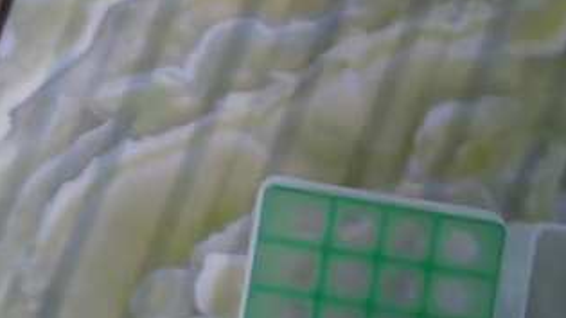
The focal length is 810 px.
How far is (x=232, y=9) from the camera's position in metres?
0.416

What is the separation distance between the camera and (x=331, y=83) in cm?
41.3

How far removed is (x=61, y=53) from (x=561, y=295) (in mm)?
281

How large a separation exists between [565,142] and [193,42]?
195 mm

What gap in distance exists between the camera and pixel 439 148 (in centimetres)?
41.1

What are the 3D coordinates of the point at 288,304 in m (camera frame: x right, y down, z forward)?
(0.002, 0.050, 0.274)

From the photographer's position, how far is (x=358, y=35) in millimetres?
414

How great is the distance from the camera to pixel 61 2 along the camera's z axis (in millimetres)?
417

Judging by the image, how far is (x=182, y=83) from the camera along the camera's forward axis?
0.414 metres

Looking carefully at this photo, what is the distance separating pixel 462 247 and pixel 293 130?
155 millimetres

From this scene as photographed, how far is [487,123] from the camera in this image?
41.1 centimetres

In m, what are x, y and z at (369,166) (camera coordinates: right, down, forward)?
(0.044, 0.004, 0.411)

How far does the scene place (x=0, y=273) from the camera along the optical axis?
1.350 feet

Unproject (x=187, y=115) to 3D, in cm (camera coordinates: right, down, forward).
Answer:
(-4.8, -2.2, 41.4)

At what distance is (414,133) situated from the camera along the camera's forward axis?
1.349 ft

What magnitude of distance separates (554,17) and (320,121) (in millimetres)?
129

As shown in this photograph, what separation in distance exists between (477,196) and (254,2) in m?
0.150

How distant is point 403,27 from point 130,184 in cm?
16.0
